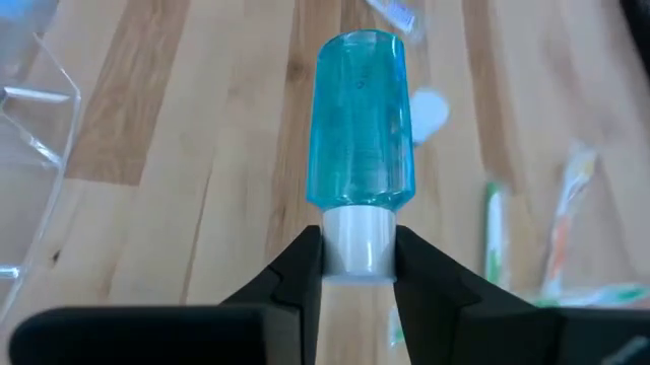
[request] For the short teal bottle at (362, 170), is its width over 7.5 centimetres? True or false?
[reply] false
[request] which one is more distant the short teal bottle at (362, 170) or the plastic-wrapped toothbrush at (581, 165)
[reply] the plastic-wrapped toothbrush
